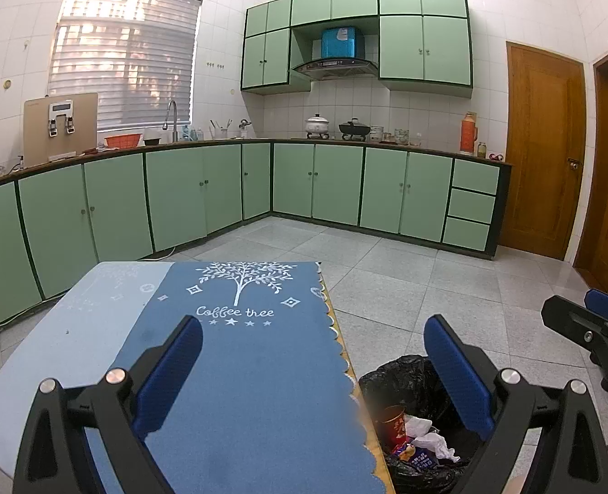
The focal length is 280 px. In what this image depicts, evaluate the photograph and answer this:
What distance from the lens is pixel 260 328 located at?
416 mm

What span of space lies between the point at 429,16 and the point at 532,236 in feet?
7.381

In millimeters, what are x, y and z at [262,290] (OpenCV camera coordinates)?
(-79, 82, 521)

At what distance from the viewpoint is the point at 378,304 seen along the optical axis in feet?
4.600

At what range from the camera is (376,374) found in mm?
571

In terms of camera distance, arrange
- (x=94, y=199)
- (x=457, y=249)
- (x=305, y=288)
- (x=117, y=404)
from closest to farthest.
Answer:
(x=117, y=404) → (x=305, y=288) → (x=94, y=199) → (x=457, y=249)

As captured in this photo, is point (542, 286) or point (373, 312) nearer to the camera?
point (373, 312)

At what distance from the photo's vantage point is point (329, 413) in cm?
27.5

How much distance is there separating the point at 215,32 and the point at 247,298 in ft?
9.806

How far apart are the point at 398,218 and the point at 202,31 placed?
2655 mm

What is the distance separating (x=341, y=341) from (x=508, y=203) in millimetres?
2598

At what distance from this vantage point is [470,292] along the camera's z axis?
1.476 metres

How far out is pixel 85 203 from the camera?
1247mm

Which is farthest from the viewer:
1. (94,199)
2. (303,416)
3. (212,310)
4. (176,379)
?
(94,199)

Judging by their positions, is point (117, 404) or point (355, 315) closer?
point (117, 404)

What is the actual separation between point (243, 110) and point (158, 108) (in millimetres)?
1127

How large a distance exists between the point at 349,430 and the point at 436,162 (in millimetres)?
2106

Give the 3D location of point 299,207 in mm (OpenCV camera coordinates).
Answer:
(-45, -379, 2695)

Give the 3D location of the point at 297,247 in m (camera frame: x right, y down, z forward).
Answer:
(-0.052, 0.007, 2.126)

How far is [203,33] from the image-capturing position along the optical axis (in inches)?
81.67

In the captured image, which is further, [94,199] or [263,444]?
[94,199]

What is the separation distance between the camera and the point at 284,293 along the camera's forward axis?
512 millimetres

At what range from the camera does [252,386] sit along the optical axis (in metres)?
0.309
